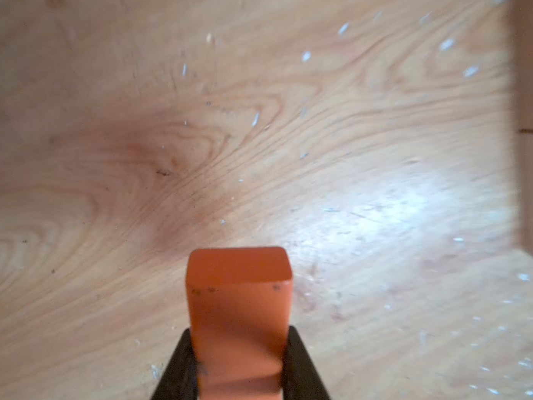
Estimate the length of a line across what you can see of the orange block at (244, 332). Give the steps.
Actual size ≈ 2.9 cm
Edge pixels: (191, 335), (288, 330)
Size in pixels = sqrt((288 - 191)^2 + (335 - 330)^2) = 97 px
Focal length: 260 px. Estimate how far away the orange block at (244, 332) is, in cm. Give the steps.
Depth = focal length * actual size / size in pixels = 260 * 2.9 / 97 = 7.8 cm
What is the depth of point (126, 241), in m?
0.136
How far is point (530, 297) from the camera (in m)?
0.168
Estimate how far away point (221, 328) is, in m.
0.077
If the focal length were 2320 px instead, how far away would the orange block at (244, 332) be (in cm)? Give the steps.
Depth = focal length * actual size / size in pixels = 2320 * 2.9 / 97 = 69.4 cm
